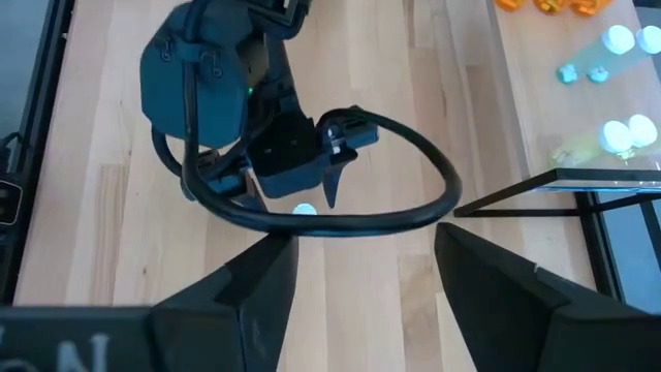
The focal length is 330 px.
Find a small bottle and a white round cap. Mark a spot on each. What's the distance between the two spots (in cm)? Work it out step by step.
Small bottle: at (597, 56), depth ~ 32.8 cm
White round cap: at (618, 39), depth ~ 30.7 cm
Difference in the image plane ~ 0.7 cm
Depth difference = 32.8 - 30.7 = 2.1 cm
Total distance = sqrt(difference in the image plane**2 + depth difference**2) = sqrt(0.7**2 + 2.1**2) = 2.2 cm
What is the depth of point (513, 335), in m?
0.067
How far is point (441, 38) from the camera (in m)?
0.541
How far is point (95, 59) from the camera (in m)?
0.435
